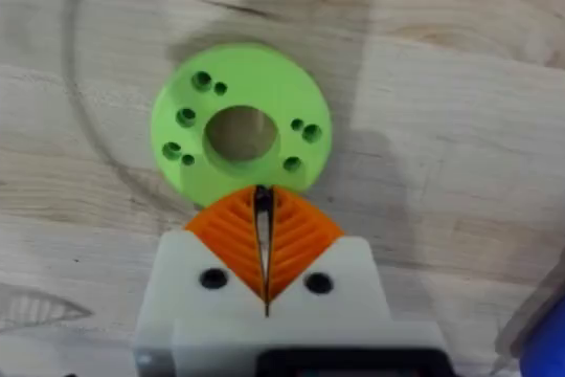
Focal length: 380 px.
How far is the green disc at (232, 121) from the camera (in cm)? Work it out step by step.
Actual size ≈ 8.5 cm
Edge pixels: (151, 135), (326, 107)
Apparent size = √((326 - 151)² + (135 - 107)²) = 177 px
Depth = focal length × actual size / apparent size = 380 × 8.5 / 177 = 18.2 cm
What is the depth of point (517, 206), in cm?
23.3
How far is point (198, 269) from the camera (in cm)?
14.4
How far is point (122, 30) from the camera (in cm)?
18.1
